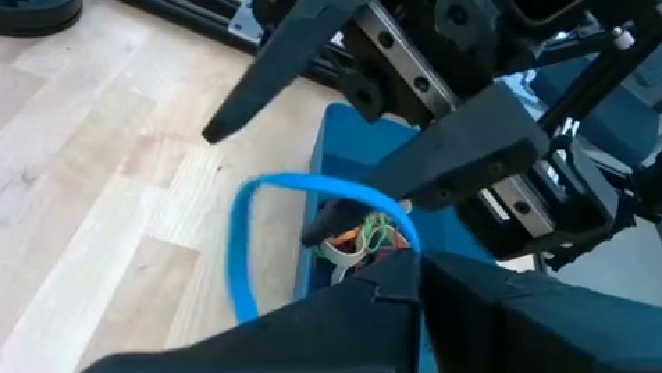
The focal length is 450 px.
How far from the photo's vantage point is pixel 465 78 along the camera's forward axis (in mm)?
156

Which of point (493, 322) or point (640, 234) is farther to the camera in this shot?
point (640, 234)

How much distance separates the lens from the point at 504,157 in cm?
14.2

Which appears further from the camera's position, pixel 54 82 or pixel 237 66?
pixel 237 66

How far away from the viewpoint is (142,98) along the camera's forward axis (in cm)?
47.7

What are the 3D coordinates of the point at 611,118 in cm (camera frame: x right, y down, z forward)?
(100.0, -24.1, 151.5)

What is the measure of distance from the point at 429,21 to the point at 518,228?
9.2cm

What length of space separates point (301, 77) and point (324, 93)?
3.8 centimetres

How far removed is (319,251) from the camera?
40.7 cm

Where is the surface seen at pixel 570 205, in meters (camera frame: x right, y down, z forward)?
(0.092, 0.007, 0.165)

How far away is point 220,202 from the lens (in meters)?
0.435

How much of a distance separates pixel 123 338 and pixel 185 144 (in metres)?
0.196

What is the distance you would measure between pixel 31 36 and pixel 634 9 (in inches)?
20.74

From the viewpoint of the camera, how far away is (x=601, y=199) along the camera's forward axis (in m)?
0.146

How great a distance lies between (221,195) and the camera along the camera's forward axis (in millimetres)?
440

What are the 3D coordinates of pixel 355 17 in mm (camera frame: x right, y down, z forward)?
(9, -59, 158)

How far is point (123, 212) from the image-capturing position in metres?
0.397

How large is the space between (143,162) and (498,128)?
372mm

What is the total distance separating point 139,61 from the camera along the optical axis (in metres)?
0.506

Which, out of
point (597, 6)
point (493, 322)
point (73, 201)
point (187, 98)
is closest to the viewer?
point (493, 322)

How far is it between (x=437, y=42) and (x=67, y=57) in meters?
0.445

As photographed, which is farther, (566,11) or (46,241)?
(46,241)

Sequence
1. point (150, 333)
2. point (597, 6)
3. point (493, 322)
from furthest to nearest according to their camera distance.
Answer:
point (150, 333), point (597, 6), point (493, 322)
